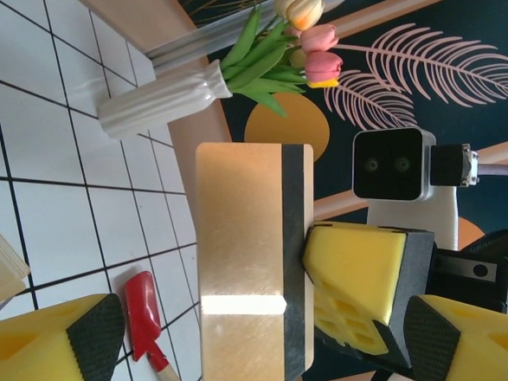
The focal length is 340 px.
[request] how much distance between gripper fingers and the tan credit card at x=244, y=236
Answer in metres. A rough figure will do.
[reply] About 0.02m.
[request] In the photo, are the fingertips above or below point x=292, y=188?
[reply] Below.
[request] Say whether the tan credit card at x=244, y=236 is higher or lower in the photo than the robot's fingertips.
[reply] Higher.
